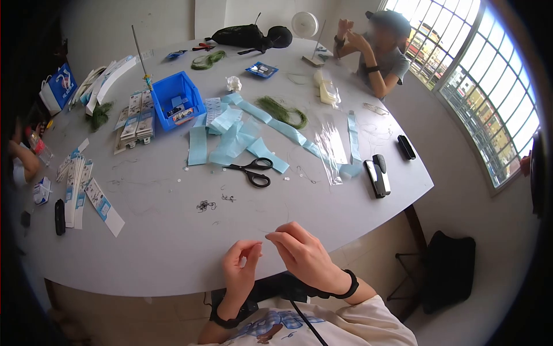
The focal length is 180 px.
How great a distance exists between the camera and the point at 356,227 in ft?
1.259

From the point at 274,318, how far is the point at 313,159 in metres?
0.389

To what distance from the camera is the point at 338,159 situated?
47.5cm

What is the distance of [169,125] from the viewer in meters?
0.380

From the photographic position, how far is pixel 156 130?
411 millimetres

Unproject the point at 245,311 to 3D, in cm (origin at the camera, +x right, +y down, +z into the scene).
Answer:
(-6.6, 29.4, 28.7)

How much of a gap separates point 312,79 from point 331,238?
24.69 inches

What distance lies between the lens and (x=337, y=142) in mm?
506

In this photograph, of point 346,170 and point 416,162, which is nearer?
point 346,170

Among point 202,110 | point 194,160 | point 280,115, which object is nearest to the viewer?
point 194,160

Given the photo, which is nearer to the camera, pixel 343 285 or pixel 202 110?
pixel 343 285

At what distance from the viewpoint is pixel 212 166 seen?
1.284ft

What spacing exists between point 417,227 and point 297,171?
164.0cm

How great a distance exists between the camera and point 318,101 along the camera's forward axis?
1.955ft

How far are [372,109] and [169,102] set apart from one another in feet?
2.673

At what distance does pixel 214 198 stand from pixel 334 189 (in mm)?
287

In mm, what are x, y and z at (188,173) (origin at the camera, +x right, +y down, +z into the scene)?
(-203, -1, 371)

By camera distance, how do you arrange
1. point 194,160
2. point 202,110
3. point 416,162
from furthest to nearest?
1. point 416,162
2. point 202,110
3. point 194,160

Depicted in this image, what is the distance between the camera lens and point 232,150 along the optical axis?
0.406 m

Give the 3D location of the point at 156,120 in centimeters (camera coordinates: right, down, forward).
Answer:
(-35.5, -16.0, 42.0)

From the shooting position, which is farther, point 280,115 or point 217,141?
point 280,115

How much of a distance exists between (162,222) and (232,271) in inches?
7.26

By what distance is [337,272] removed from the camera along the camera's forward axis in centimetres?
23.9
